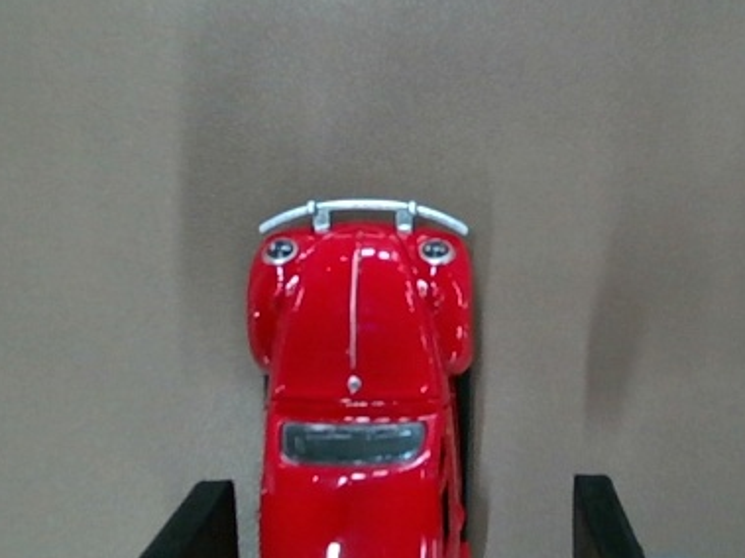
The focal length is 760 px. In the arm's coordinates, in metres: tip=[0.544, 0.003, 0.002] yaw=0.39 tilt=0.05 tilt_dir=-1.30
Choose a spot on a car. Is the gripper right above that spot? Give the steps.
Car: pixel (358, 281)
Going straight down, the gripper lands at: (406, 508)
Offset right in the picture ≈ -0.007 m
Offset up in the picture ≈ 0.054 m
Picture right, in the arm's axes = (cos(yaw), sin(yaw)) = (cos(0.39), sin(0.39)) = (0.925, 0.380)
Picture up, in the arm's axes = (-sin(yaw), cos(yaw)) = (-0.380, 0.925)
Move = offset right × picture right + offset up × picture up = -0.007 × (0.925, 0.380) + 0.054 × (-0.380, 0.925) = (-0.027, 0.047) m
New position = tip + move = (0.544, 0.003) + (-0.027, 0.047) = (0.517, 0.050) m
Length of the move = √((-0.027)² + 0.047²) = 0.054 m
Lined up (within 0.02 m)? 0.054 ≥ 0.02, so no
